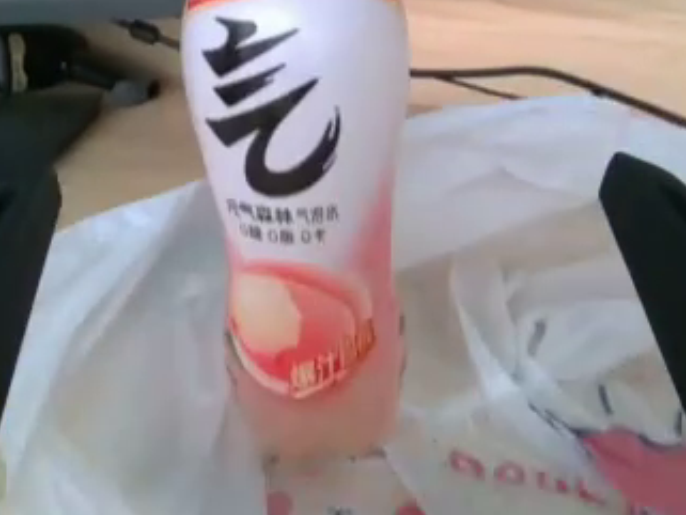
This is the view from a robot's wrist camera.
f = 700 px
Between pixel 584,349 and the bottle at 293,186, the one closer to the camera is the bottle at 293,186.
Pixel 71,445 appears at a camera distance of 8.4 inches.
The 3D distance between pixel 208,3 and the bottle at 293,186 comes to 2.2 inches.
